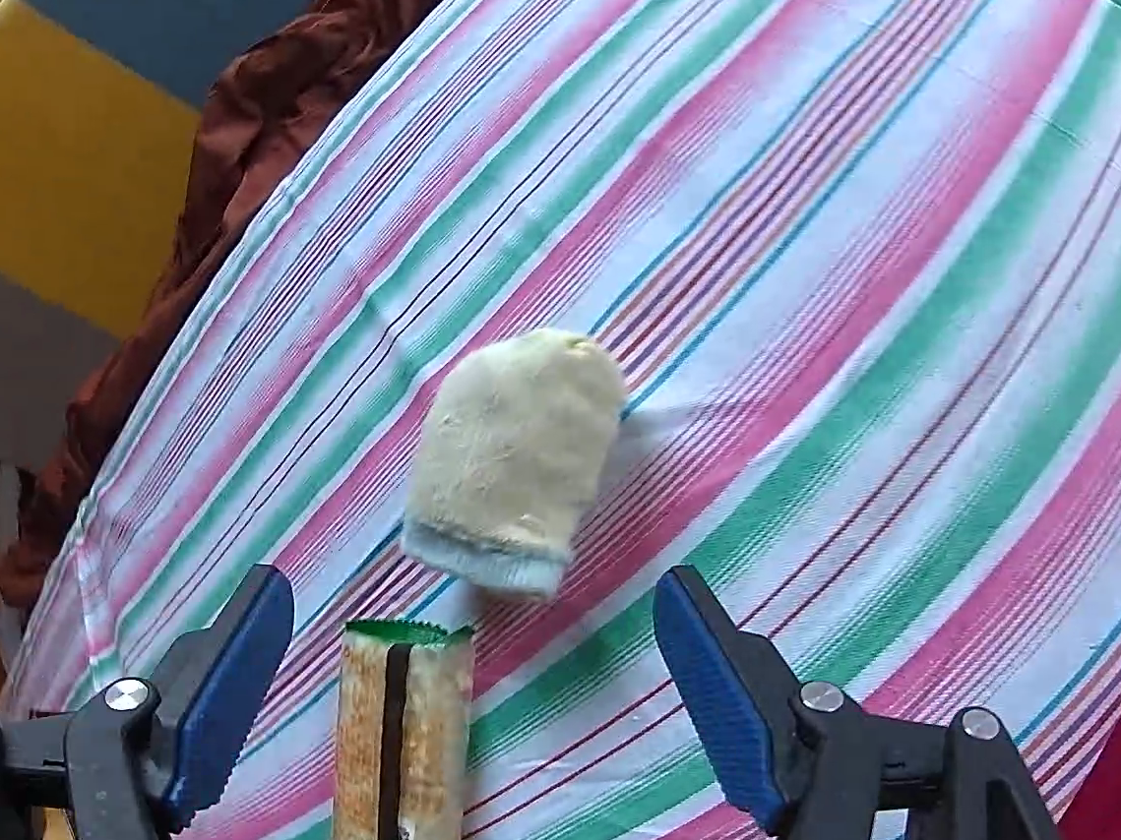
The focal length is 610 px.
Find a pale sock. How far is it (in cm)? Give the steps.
Pixel: (525, 419)
Opposite edges: (467, 578), (554, 329)
Size in pixels = √((554 − 467)² + (578 − 329)²) = 264 px
Physical size ≈ 6.6 cm
Depth = focal length × physical size ÷ size in pixels = 610 × 6.6 ÷ 264 = 15.2 cm
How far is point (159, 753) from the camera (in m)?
0.062
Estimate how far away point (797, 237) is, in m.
0.151
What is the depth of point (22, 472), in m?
0.932
